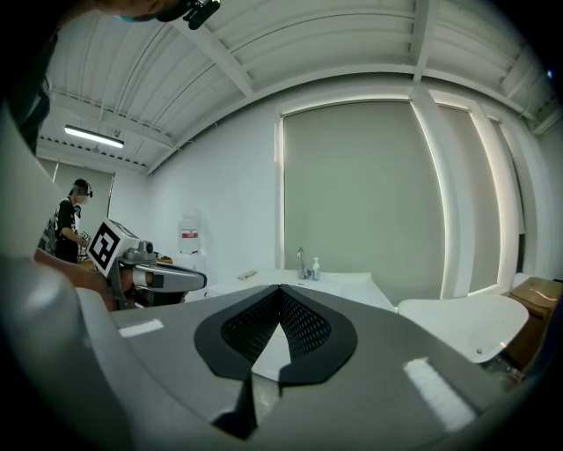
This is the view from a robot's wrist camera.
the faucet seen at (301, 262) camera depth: 96.5 cm
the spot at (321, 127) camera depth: 119.1 cm
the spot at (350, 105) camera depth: 107.0 cm
